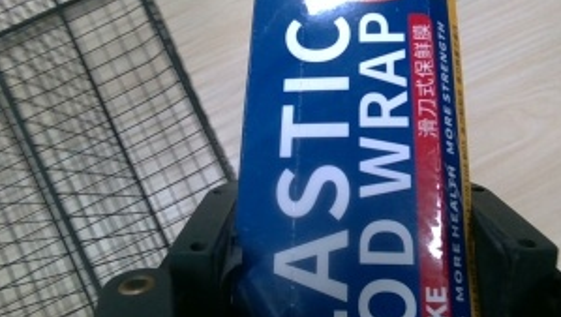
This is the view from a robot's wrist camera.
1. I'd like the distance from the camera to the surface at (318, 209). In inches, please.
3 in
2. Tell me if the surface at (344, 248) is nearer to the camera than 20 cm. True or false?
true
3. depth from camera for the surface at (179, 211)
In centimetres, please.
33 cm
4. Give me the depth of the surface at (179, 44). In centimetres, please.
35 cm
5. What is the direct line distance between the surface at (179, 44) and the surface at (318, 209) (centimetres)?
30 cm
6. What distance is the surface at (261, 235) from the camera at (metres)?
0.08 m
